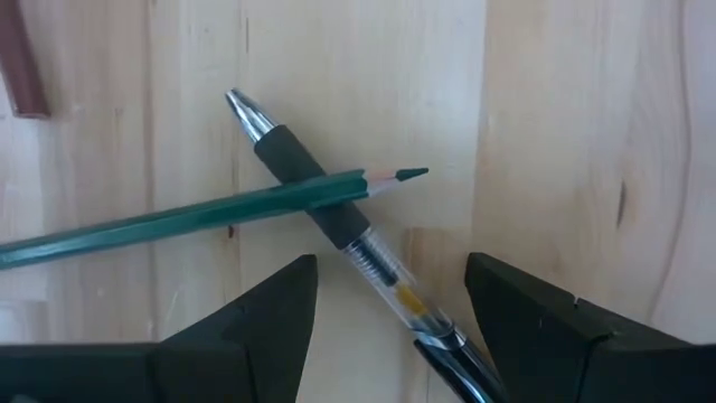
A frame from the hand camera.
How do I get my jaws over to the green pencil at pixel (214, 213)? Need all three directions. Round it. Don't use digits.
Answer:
Left by five centimetres; up by two centimetres; back by zero centimetres
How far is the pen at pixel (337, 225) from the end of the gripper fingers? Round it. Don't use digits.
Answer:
Two centimetres
